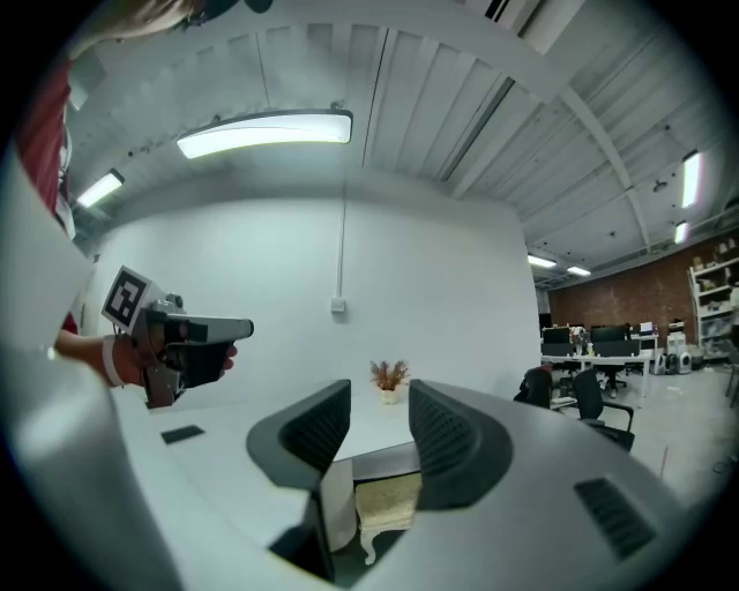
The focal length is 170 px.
The distance of the tabletop located at (377, 428) from the surface at (398, 371) is about 357 millimetres.
The distance of the surface at (366, 132) from the surface at (246, 399) is about 2120 millimetres.
The distance of the surface at (514, 162) from the surface at (470, 181) is about 570 millimetres.
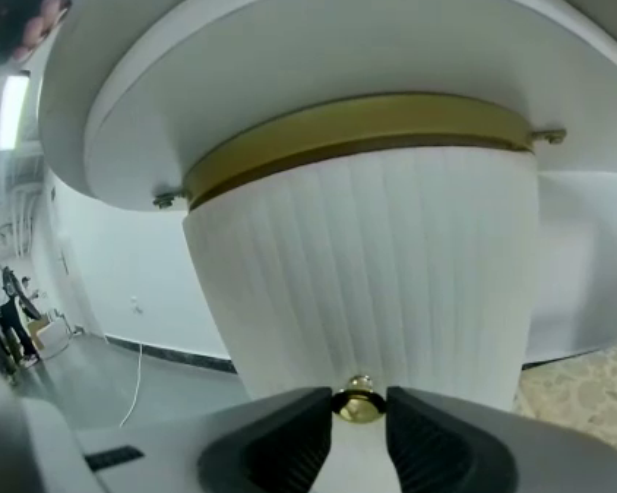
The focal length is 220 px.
The distance of the surface at (186, 376) from the brass knob located at (358, 404) is about 1405 millimetres.
The distance of the surface at (163, 397) from the surface at (164, 215) is about 916 millimetres.
The distance of the surface at (182, 375) from the surface at (193, 381) is about 116 millimetres.
